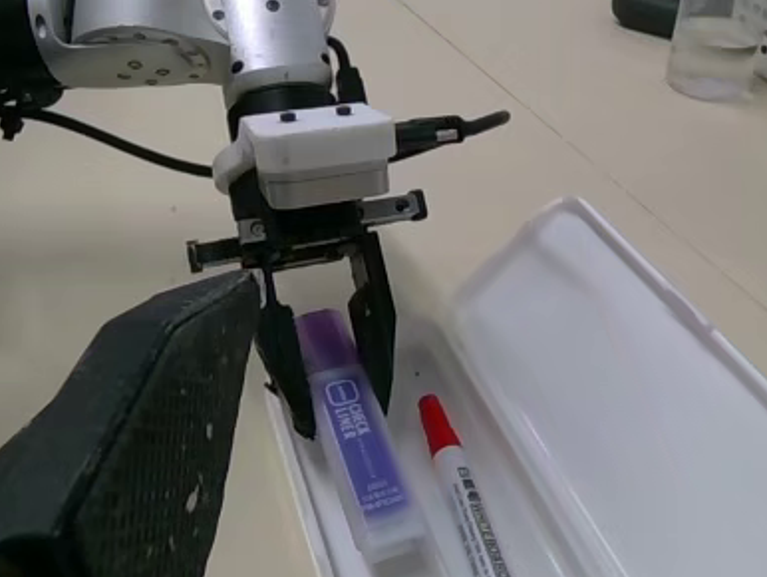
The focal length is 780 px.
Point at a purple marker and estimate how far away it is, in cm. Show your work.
Location: (384, 522)
Endpoints: (323, 445), (385, 422)
Span in the image = sqrt((385 - 323)^2 + (445 - 422)^2) = 66 px
Physical span ≈ 2.5 cm
Depth = focal length * physical span / span in the image = 780 * 2.5 / 66 = 29.5 cm
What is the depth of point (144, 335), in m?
0.074
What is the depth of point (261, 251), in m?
0.297
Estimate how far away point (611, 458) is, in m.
0.289
